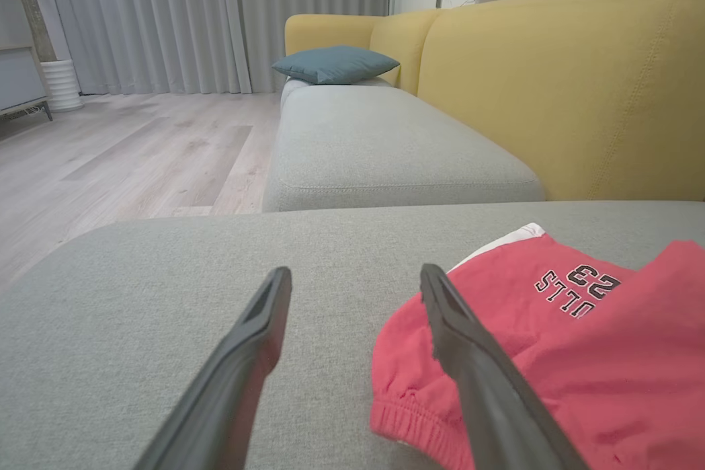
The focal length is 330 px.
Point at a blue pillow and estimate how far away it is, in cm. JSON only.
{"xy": [334, 63], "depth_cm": 152.6}
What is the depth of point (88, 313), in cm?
26.3
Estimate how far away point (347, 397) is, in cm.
20.2
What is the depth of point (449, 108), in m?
1.17
